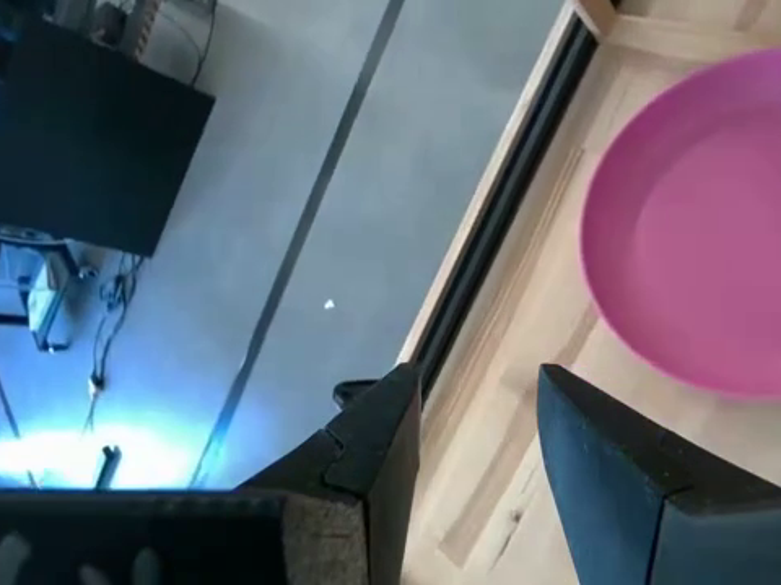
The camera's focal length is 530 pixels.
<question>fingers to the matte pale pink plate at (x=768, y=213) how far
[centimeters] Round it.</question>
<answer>about 27 cm</answer>
